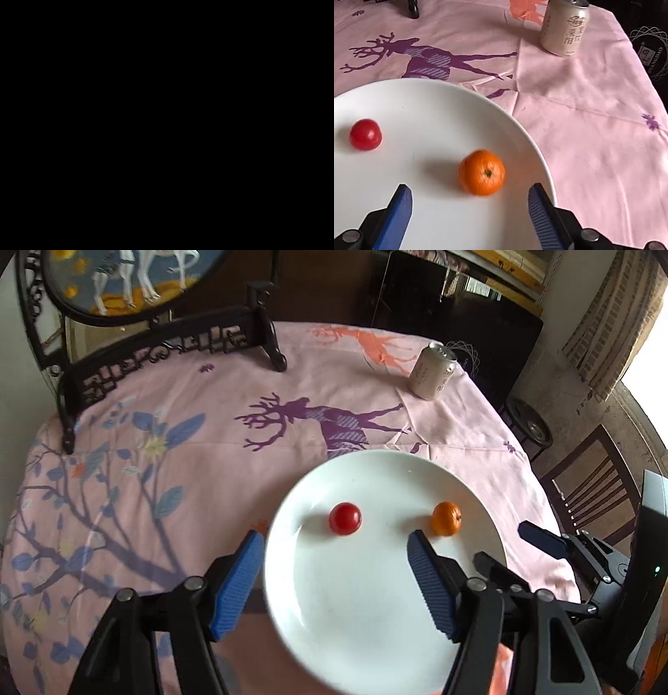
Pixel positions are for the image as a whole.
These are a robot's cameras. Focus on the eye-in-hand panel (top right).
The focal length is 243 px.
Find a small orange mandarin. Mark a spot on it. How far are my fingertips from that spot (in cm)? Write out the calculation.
Where the fingertips would meet: at (473, 193), depth ≈ 12.9 cm
Small orange mandarin: at (482, 172), depth ≈ 18.8 cm
Ahead = object depth - fingertip depth = 18.8 - 12.9 = 5.9 cm
Right of the fingertips ≈ 0.7 cm
Down from the fingertips ≈ -0.1 cm
Distance = √(ahead² + right² + down²) = √(5.9² + 0.7² + (-0.1)²) = 5.9 cm
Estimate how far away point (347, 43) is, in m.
0.335
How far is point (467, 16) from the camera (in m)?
0.395
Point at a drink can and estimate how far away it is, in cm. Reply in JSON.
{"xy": [565, 29], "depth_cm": 30.4}
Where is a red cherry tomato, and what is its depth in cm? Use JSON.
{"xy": [365, 134], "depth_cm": 20.4}
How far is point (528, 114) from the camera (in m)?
0.259
